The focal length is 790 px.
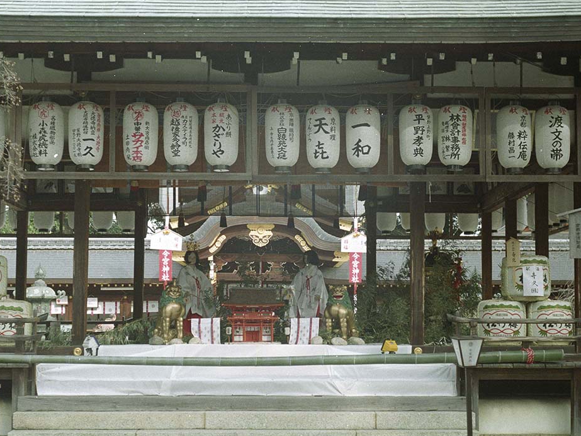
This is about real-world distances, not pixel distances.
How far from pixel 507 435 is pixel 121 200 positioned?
8994 mm

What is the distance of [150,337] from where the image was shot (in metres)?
11.8

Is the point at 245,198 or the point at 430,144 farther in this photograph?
the point at 245,198

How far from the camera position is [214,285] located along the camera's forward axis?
1451cm

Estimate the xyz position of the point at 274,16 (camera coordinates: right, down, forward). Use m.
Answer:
(-0.19, -2.40, 9.47)

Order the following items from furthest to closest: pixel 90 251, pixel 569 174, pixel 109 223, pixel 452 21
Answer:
pixel 90 251, pixel 109 223, pixel 569 174, pixel 452 21

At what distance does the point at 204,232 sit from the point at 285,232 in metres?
1.98

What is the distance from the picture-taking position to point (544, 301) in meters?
10.9

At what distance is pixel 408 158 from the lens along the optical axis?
10233 millimetres

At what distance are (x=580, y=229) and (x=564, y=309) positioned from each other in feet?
12.0

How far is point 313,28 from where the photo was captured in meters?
9.44

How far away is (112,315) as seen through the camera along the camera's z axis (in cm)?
2788

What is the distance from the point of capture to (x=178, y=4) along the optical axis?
1019 cm

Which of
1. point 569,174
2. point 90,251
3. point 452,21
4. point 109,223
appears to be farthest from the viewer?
point 90,251

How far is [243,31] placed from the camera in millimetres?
9421

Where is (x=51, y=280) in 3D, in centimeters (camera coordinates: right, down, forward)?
(-726, 188, 2409)

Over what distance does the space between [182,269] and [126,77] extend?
3333 millimetres

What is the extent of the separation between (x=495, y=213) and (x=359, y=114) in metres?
8.43

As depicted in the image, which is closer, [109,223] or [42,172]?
[42,172]

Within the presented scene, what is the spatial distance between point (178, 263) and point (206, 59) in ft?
44.9

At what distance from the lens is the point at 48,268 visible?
84.2 feet

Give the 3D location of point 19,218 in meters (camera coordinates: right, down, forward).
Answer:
(-5.30, 0.02, 15.51)

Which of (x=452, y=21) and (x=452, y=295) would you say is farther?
(x=452, y=295)
